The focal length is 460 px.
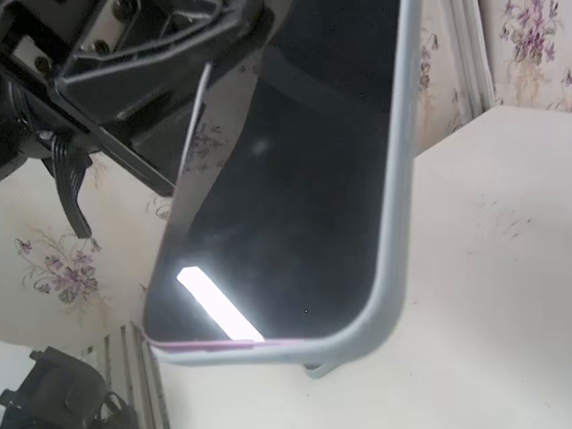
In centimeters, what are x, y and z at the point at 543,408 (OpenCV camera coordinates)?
(20.2, 14.2, 34.4)

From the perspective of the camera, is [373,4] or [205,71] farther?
[205,71]

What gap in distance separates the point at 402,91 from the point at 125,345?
0.684 m

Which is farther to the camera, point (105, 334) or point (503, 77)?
point (503, 77)

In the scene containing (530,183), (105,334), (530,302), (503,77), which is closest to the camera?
(530,302)

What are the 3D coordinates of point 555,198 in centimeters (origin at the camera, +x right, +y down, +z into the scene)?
(32.6, -1.6, 55.8)

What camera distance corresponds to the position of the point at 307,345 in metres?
0.088

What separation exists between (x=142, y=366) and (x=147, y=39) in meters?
0.525

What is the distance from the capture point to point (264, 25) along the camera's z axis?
0.158 m

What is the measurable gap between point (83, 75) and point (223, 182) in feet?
0.279

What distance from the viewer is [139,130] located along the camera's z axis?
0.201 meters

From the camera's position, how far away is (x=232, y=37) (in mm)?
158

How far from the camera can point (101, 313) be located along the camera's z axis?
0.739m

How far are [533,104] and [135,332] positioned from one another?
74.6 centimetres

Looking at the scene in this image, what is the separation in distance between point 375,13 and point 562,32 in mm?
742

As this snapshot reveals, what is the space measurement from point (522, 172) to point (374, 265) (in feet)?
2.061

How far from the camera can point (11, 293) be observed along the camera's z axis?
0.684 metres

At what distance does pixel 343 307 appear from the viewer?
0.087 meters

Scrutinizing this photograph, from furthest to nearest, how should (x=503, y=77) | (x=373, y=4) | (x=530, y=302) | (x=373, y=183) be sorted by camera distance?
(x=503, y=77), (x=530, y=302), (x=373, y=4), (x=373, y=183)

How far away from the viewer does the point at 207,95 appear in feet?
0.524

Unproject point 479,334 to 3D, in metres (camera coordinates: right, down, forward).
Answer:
(0.186, 0.109, 0.430)

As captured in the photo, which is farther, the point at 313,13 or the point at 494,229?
the point at 494,229

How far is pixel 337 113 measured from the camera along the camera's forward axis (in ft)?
0.375
